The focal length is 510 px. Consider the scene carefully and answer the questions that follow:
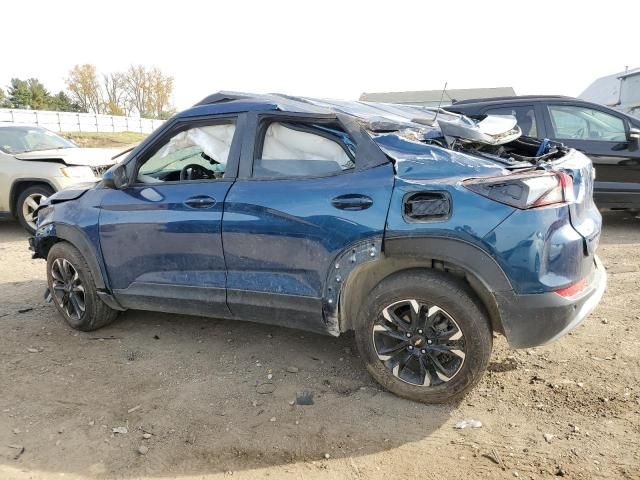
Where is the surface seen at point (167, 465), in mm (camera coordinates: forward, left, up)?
(2533, 765, -1131)

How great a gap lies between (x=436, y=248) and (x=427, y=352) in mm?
610

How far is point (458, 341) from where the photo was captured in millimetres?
2764

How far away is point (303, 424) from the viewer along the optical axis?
9.21 ft

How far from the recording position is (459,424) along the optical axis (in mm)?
2752

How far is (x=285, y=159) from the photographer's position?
324cm

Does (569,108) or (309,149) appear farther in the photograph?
(569,108)

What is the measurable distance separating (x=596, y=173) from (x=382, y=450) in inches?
222

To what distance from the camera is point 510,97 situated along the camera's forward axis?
698 cm

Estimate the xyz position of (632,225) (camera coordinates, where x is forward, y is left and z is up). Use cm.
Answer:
(730, -452, 21)

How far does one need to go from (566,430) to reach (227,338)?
2414 mm

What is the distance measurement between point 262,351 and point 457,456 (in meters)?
1.65

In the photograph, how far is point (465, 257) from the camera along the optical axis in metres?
2.66

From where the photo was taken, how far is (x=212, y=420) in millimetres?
2879

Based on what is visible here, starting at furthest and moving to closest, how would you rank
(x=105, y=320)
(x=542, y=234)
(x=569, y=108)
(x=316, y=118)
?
(x=569, y=108)
(x=105, y=320)
(x=316, y=118)
(x=542, y=234)

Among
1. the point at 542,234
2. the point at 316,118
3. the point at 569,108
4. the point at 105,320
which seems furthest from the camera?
the point at 569,108

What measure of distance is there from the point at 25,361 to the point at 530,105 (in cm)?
650

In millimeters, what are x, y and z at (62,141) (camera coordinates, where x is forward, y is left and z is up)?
(8578, 4372, 1672)

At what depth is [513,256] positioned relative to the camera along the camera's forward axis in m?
2.57

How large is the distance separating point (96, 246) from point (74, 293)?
0.53m

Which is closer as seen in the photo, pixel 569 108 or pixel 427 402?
pixel 427 402

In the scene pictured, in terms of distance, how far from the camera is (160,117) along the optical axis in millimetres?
73688

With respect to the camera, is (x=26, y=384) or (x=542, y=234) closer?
(x=542, y=234)
